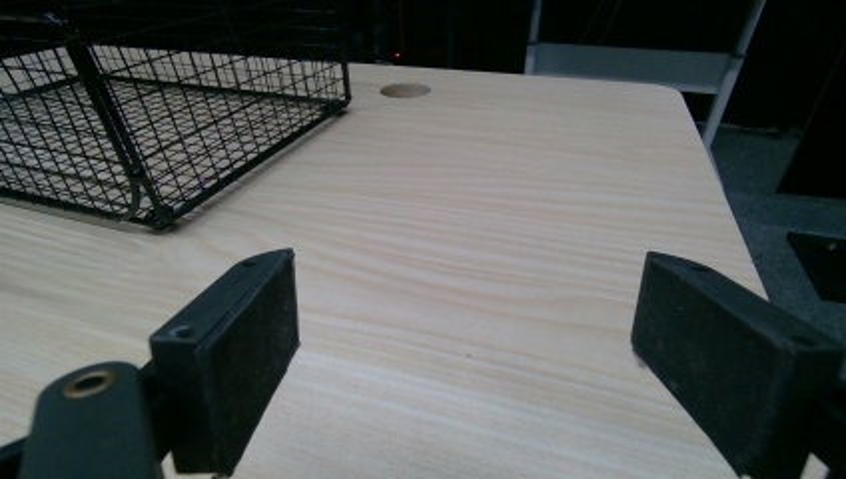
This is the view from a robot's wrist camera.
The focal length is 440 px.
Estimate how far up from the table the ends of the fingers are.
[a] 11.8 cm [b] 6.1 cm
[b] 6.1 cm
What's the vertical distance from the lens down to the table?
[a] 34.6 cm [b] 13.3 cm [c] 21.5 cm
[b] 13.3 cm
